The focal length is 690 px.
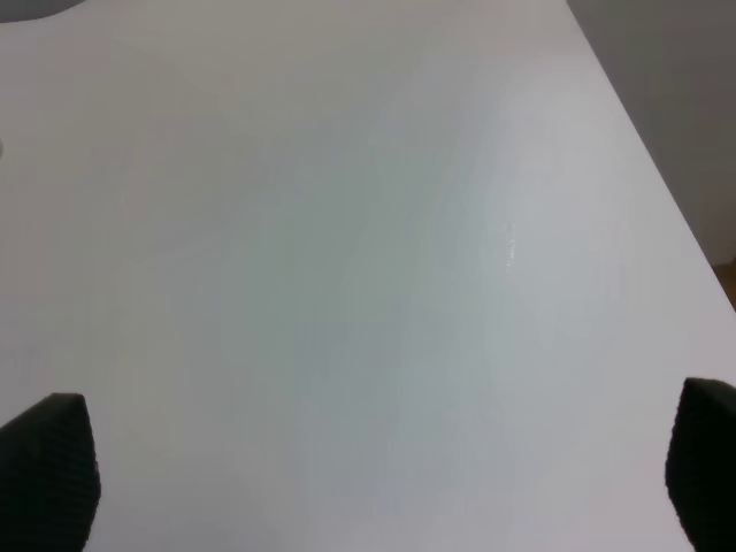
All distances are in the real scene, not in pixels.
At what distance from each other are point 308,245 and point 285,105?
0.457 feet

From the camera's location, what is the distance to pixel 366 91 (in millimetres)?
520

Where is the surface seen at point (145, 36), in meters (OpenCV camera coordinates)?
(-0.179, -0.198, 0.569)

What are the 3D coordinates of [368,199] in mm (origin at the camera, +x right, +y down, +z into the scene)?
(2, -53, 449)

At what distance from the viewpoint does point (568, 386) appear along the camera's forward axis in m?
0.361

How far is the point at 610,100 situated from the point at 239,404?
345 millimetres

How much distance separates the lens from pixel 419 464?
1.103ft

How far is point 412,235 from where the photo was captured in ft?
1.407

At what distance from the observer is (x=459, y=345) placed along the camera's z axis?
0.378 meters

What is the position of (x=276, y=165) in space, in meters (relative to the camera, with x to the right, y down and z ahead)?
(-0.060, -0.078, 0.471)

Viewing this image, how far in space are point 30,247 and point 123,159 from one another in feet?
0.292

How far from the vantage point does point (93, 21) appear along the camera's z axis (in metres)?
0.583

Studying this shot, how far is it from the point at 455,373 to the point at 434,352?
1.7 cm

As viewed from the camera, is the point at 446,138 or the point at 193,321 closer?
the point at 193,321

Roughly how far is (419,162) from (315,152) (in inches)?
2.82

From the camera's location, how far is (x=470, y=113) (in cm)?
50.2

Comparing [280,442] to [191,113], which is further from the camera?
[191,113]

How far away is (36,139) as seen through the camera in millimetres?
490

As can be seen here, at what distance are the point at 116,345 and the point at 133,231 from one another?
85mm

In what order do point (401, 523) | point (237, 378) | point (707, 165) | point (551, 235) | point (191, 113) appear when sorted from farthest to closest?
point (707, 165) → point (191, 113) → point (551, 235) → point (237, 378) → point (401, 523)

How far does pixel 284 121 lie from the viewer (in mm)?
499

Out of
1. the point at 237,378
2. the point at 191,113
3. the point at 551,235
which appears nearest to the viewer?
the point at 237,378
